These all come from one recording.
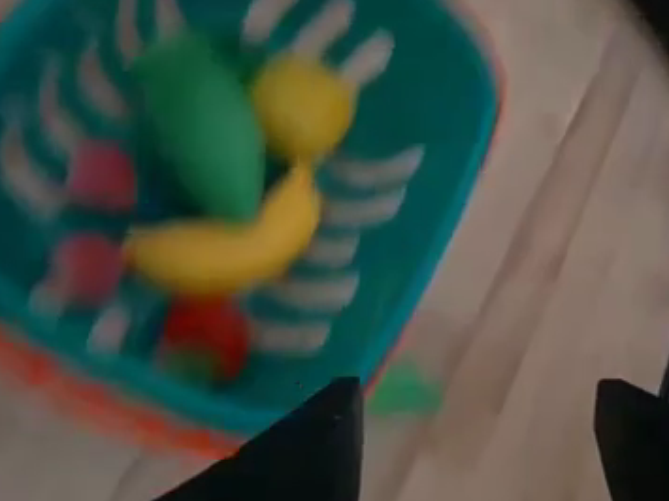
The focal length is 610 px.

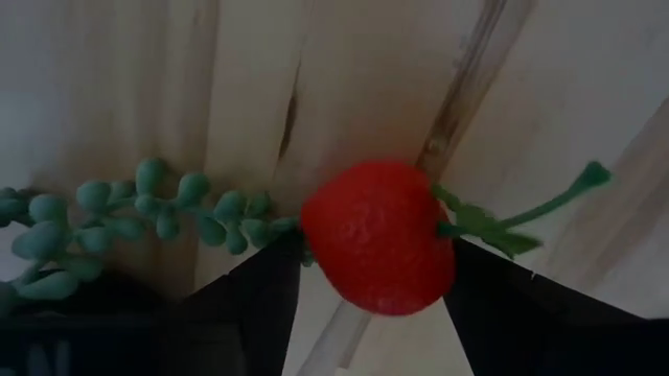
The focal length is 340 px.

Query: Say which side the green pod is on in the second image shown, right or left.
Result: Left
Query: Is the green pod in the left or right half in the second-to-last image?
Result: Left
